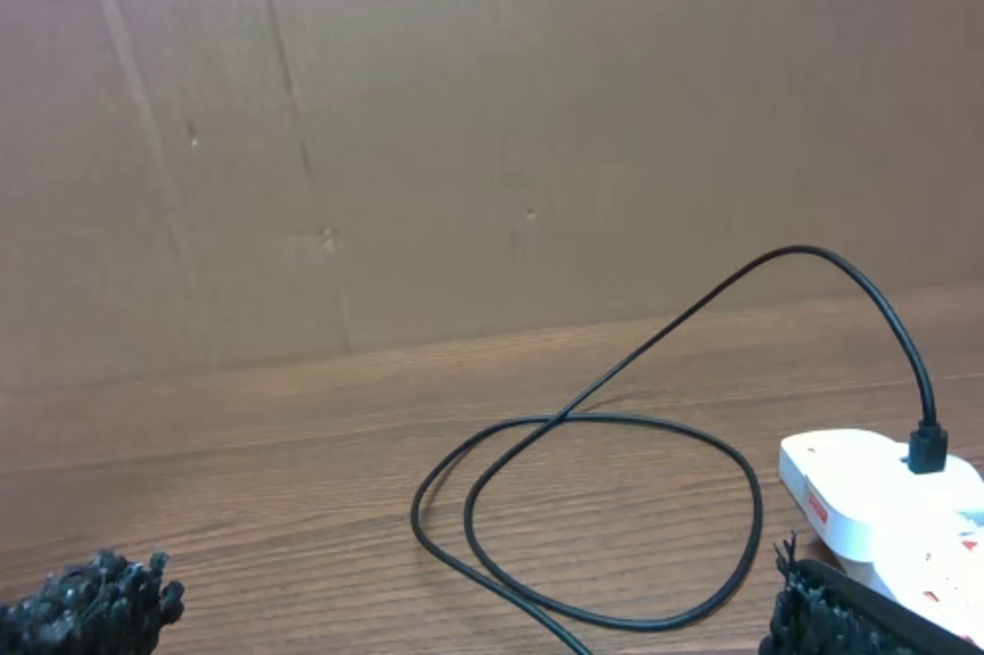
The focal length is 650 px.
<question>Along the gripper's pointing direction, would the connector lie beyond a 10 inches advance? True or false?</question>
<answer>False.</answer>
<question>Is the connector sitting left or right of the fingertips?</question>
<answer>right</answer>
